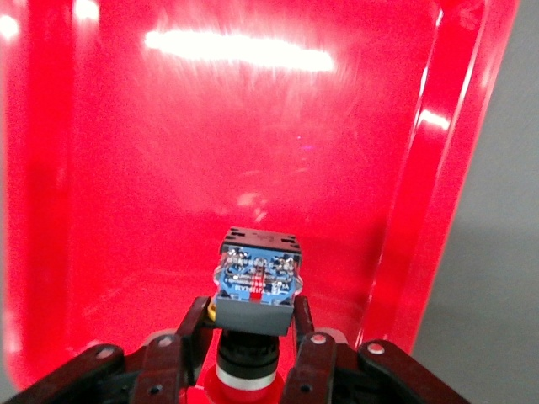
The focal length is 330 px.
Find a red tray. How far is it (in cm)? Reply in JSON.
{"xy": [171, 122], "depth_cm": 20.6}
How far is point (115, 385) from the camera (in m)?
0.10
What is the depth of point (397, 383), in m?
0.09
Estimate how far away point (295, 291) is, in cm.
13.8
